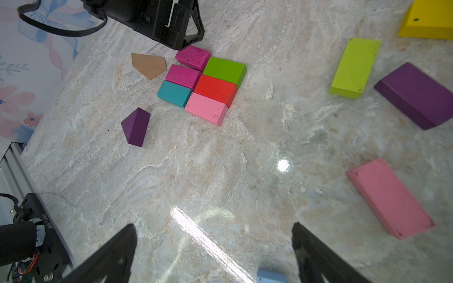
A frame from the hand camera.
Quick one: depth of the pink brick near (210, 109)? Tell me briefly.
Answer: Relative to the camera, the pink brick near (210, 109) sits at a depth of 22.8 cm.
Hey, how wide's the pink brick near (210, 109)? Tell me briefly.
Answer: The physical width of the pink brick near (210, 109) comes out to 3.0 cm.
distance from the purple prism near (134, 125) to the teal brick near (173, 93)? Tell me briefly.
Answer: From the purple prism near (134, 125) to the teal brick near (173, 93) it is 7.9 cm.
